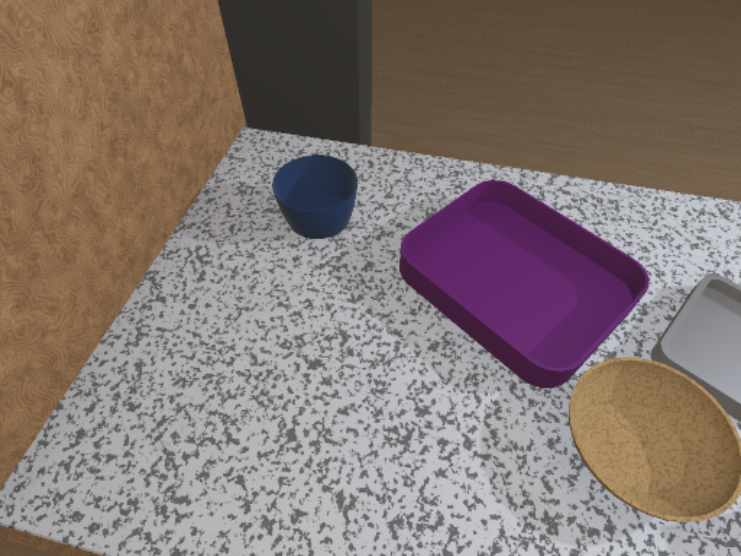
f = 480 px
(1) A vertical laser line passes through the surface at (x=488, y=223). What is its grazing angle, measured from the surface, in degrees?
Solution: 90
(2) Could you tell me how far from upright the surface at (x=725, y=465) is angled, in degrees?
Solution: 31
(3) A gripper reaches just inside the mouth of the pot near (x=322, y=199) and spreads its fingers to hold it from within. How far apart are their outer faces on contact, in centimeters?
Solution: 12.0
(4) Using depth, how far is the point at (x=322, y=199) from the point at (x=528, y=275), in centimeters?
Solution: 33.9
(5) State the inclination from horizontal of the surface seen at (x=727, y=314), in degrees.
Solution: 0
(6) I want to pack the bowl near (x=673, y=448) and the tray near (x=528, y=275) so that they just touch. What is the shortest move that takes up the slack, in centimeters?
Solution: 1.0
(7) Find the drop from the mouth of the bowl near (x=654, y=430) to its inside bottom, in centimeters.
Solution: 4.2
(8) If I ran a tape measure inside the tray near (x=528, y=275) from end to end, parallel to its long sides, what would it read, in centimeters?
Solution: 26.8
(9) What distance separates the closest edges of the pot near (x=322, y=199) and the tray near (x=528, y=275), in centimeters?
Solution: 9.3
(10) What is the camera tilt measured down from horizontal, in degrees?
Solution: 52
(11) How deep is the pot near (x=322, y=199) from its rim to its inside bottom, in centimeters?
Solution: 6.5
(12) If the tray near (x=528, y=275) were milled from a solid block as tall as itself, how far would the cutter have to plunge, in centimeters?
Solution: 4.1
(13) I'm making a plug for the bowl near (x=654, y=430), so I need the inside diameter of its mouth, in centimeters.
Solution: 16.3
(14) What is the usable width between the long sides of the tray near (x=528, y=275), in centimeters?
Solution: 22.1
